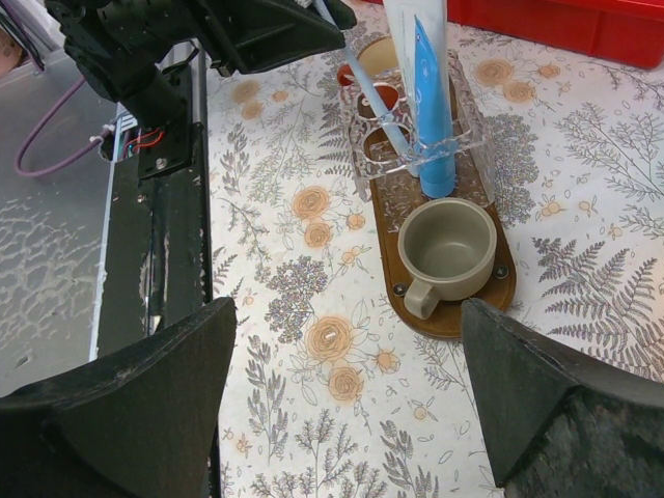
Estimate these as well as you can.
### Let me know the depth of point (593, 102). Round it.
41 centimetres

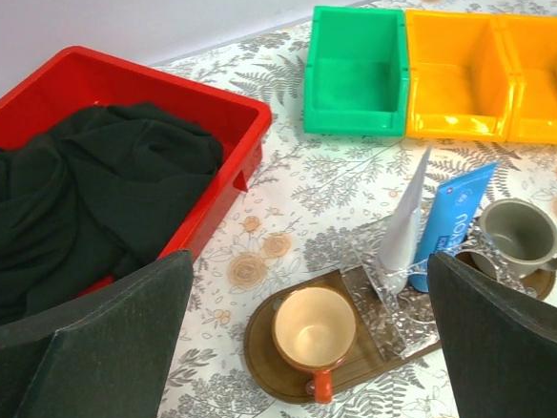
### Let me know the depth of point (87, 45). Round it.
58 centimetres

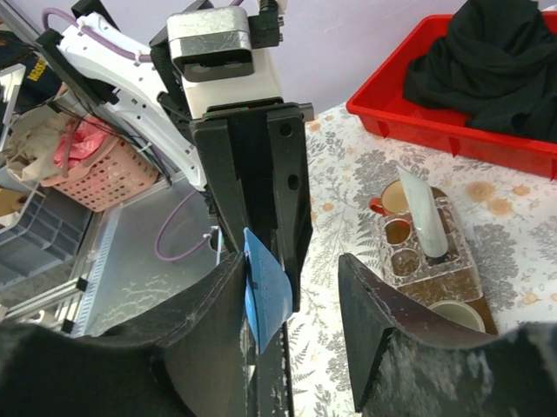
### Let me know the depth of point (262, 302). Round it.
15 centimetres

